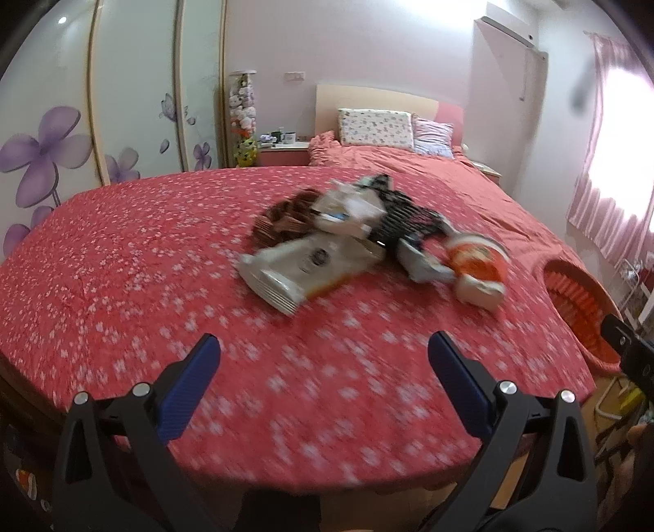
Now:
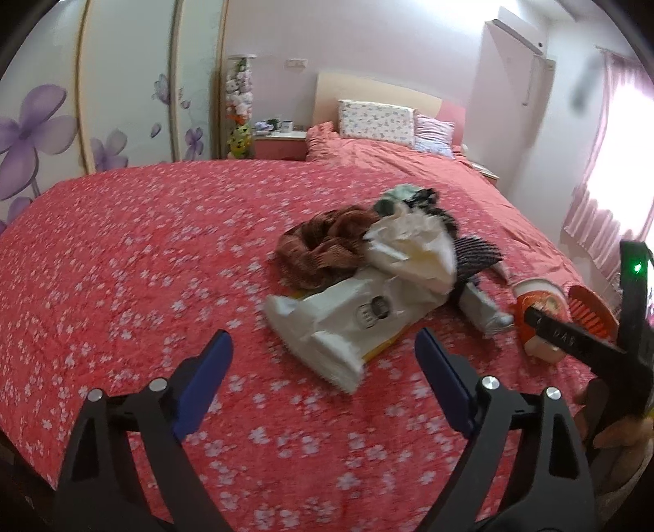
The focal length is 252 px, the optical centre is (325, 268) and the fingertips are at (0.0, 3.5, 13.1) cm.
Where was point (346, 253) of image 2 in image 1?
[297, 221]
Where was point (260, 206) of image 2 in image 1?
[247, 200]
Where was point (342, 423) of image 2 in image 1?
[280, 338]
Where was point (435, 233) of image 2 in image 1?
[359, 198]
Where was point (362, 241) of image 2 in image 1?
[309, 212]
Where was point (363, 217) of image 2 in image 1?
[311, 194]
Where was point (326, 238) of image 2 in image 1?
[285, 213]
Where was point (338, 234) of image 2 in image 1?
[293, 209]
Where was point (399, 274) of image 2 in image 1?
[334, 232]
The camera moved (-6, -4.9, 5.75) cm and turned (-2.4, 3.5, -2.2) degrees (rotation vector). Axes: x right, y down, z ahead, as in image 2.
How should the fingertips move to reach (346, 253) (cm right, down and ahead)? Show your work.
Same point in image 1: (297, 221)
Lens distortion: small
With the camera's turn undone = (297, 221) rotated by (2.4, -3.5, 2.2) degrees = (283, 208)
Shift in x = 283 - 346 = -63 px
Pixels from centre = 283 - 325 = -42 px
Depth = (focal length * move right - pixels from centre * move ahead) / shift = (252 * (-6) - (-42) * 5.75) / (-63) = (-1512 - (-241.5)) / (-63) = -1270.5 / (-63) = 20.2 cm
Right of the camera = (x - centre x) * depth / focal length = (346 - 325) * 20.2 / 252 = 1.7 cm
Down from the camera = (y - centre y) * depth / focal length = (253 - 268) * 20.2 / 252 = -1.2 cm
Offset = (right, down, depth) - fingertips = (1.7, -1.2, 20.2) - (0.0, 3.5, 13.1) = (1.7, -4.7, 7.1) cm
Would the fingertips close on that exact spot? no
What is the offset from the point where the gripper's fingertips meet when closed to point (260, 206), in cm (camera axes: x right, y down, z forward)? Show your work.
Same point in image 1: (247, 200)
Lens distortion: too large to triangulate
Depth ~ 31.9 cm
Right of the camera ~ -8.7 cm
Down from the camera ~ -8.2 cm
Offset = (right, down, depth) - fingertips = (-8.7, -8.2, 31.9) - (0.0, 3.5, 13.1) = (-8.7, -11.7, 18.8) cm
Would the fingertips close on that exact spot? no
